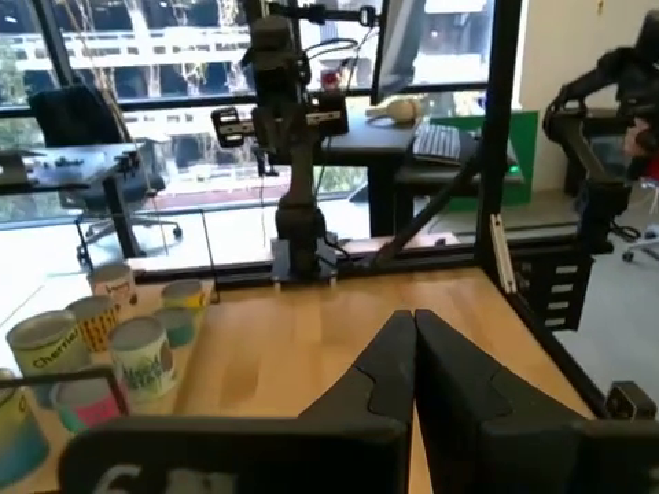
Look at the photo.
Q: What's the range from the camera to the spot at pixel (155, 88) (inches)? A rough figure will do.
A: 126
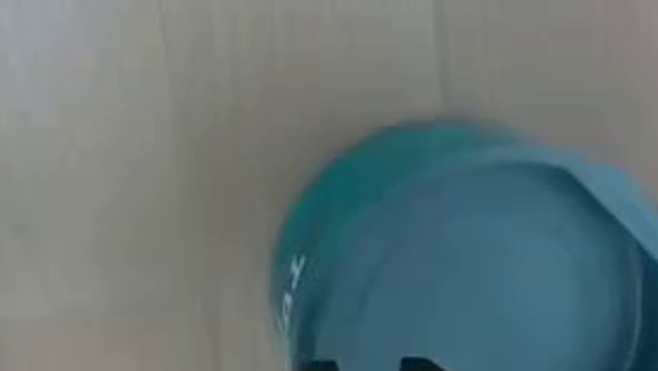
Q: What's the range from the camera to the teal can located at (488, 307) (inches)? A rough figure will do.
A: 5
